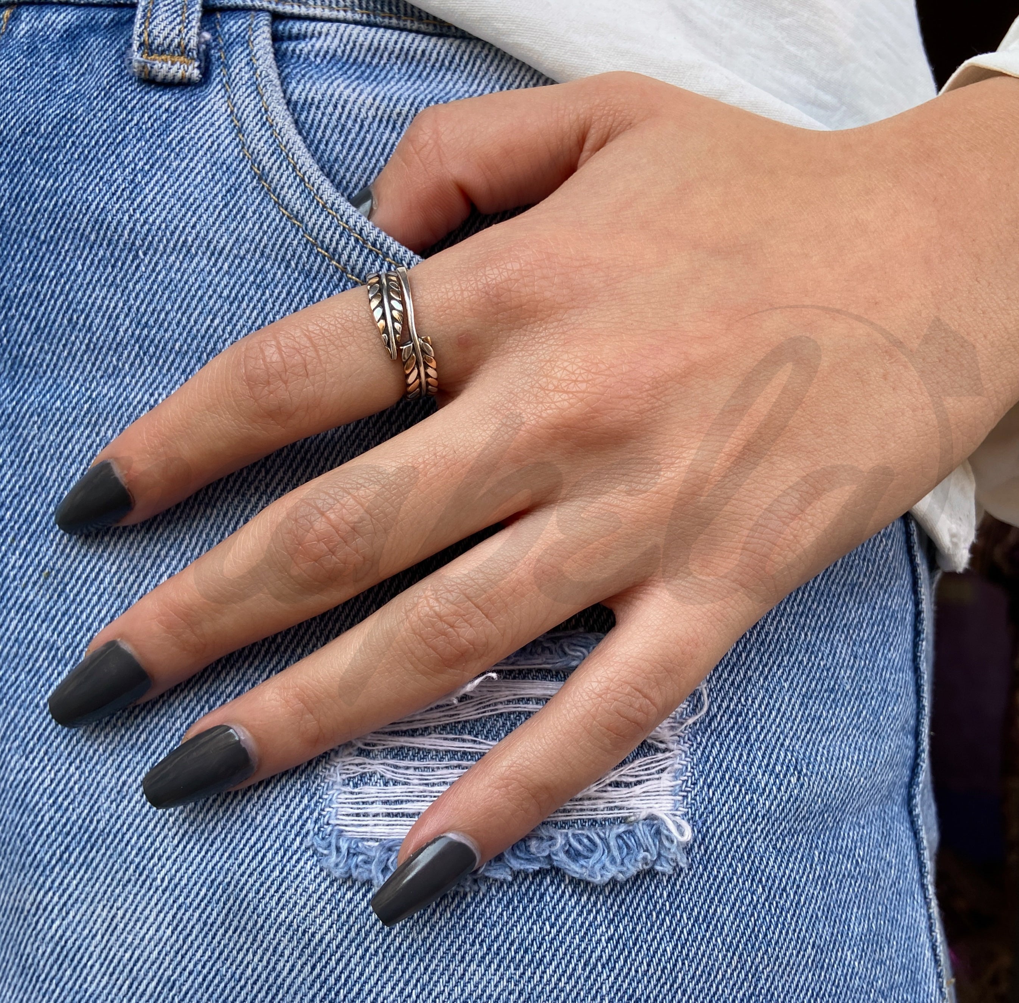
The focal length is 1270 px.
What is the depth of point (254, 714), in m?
0.202
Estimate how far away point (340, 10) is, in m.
0.227
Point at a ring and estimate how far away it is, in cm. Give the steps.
Location: (401, 325)
Opposite edges: (380, 272), (427, 396)
Size in pixels = √((427 − 380)² + (396 − 272)²) = 133 px
Physical size ≈ 2.1 cm
Distance = focal length × physical size / size in pixels = 1270 × 2.1 / 133 = 20.1 cm
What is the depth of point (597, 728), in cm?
20.1
